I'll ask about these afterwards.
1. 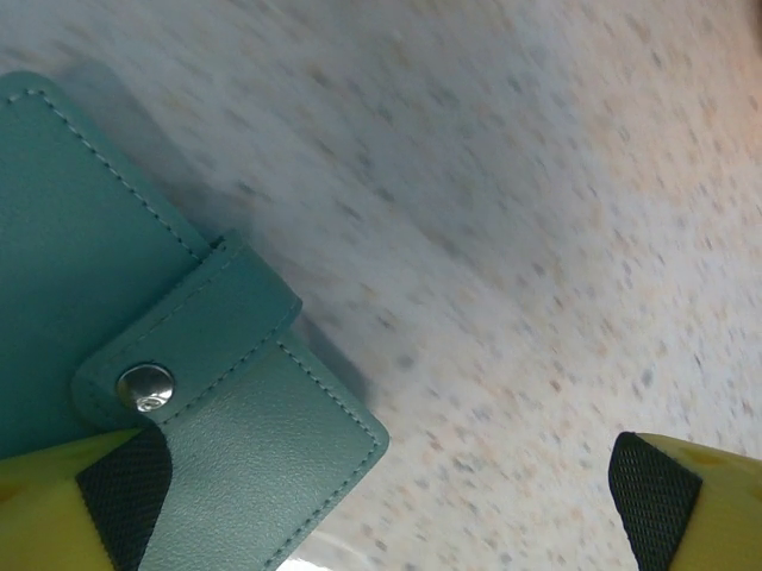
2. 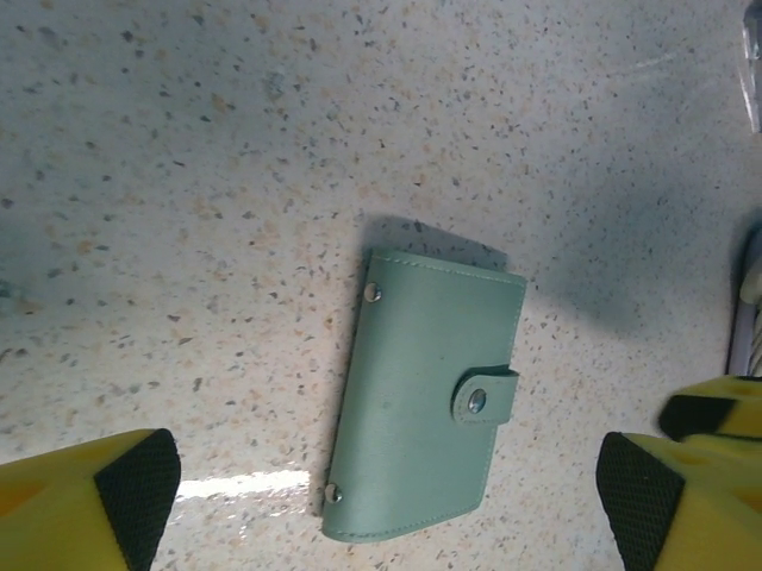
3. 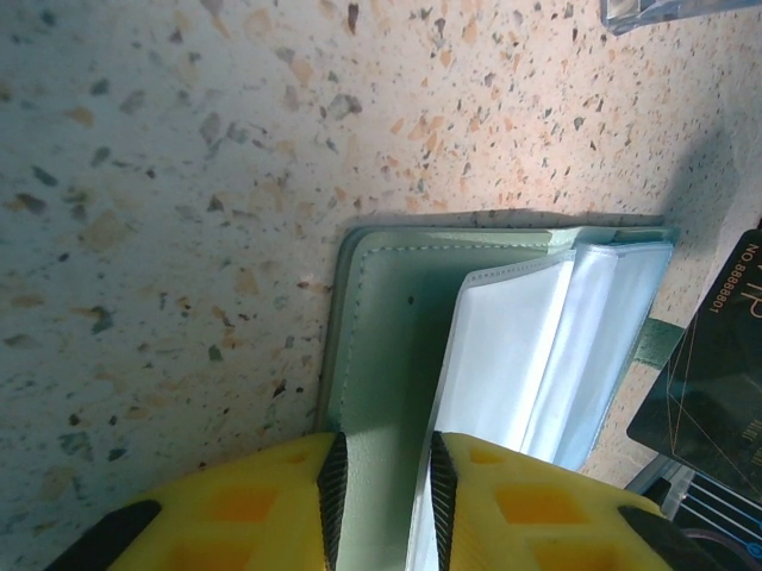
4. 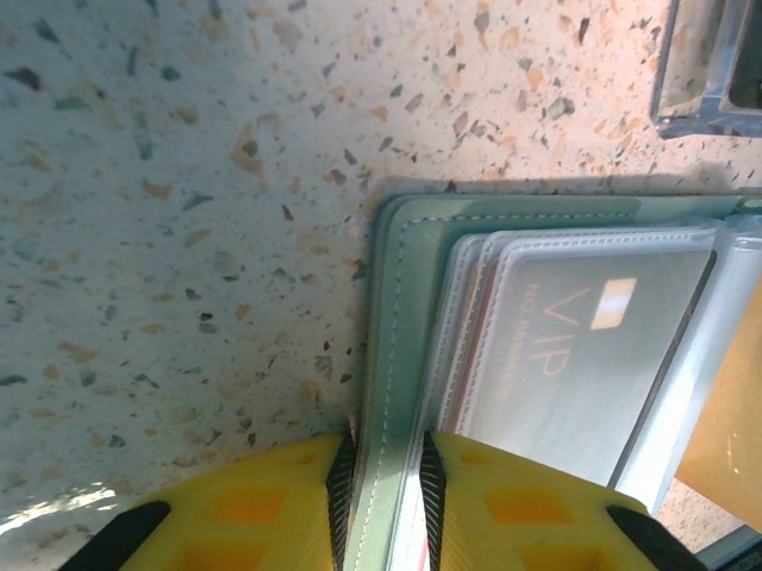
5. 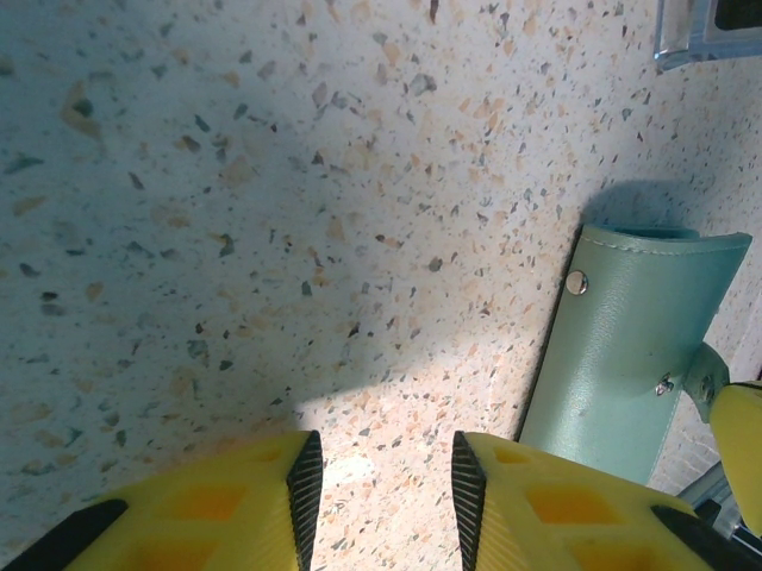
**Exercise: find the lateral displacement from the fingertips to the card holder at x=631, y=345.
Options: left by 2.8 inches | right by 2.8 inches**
right by 2.8 inches

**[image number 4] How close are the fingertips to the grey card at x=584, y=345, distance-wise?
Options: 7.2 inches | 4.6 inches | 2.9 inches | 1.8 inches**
1.8 inches

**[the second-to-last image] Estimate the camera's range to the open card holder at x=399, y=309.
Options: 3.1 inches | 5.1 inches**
3.1 inches

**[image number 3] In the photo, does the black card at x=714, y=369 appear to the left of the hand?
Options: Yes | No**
No

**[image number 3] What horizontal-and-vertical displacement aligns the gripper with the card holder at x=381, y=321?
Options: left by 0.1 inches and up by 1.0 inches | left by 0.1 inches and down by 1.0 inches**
left by 0.1 inches and up by 1.0 inches

